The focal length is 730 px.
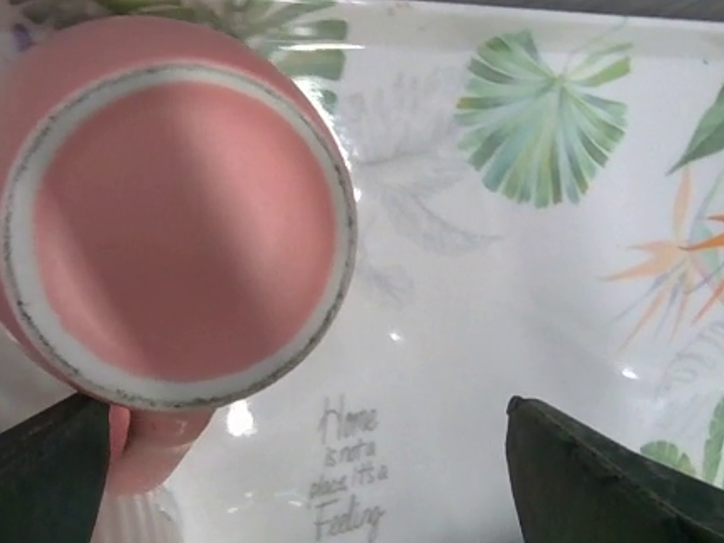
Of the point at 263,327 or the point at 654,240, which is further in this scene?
the point at 654,240

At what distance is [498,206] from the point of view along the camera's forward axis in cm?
25.9

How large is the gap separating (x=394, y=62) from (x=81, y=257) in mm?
149

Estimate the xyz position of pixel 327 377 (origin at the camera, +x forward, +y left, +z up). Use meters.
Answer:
(0.247, 0.012, -0.037)

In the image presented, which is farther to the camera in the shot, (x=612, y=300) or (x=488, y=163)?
(x=612, y=300)

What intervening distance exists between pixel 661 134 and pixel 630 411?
11.6 centimetres

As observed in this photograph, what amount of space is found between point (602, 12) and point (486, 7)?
0.201ft

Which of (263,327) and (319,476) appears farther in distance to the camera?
(319,476)

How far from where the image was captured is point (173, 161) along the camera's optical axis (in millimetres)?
107

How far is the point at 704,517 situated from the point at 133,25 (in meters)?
0.11

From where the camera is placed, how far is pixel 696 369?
324mm

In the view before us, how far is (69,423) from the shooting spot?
0.12 m

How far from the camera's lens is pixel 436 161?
245mm

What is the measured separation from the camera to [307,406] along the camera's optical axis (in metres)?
0.25

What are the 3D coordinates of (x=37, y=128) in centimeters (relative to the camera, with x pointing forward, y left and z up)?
(10.2, 4.7, 2.0)

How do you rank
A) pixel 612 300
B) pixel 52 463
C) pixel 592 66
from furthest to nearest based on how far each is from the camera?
pixel 612 300 → pixel 592 66 → pixel 52 463

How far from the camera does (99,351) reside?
0.356 ft

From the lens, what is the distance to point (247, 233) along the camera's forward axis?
0.370 feet

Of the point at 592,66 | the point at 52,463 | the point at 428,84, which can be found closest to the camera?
the point at 52,463

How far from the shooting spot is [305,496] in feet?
0.84

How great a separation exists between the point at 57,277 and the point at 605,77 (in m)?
0.22

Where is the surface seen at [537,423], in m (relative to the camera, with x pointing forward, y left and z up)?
(0.128, -0.031, -0.027)

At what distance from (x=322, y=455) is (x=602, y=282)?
0.420ft
